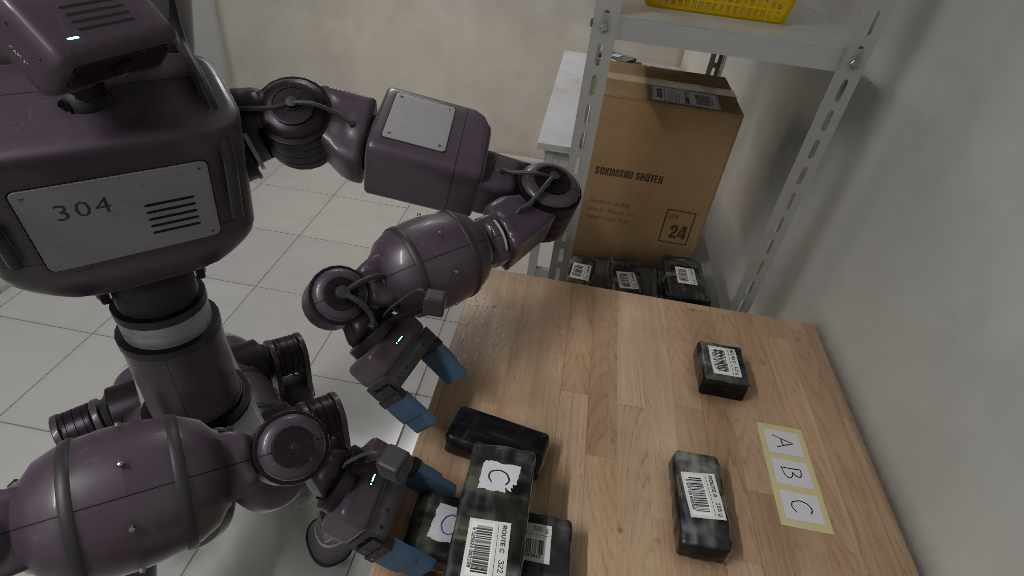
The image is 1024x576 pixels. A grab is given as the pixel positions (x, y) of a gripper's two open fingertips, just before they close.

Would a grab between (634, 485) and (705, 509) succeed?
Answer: No

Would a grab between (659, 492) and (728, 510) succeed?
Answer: Yes

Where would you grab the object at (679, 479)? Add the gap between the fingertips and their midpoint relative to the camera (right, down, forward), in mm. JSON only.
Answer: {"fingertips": [[657, 491], [730, 512]], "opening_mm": 89, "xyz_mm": [223, 263, 685]}

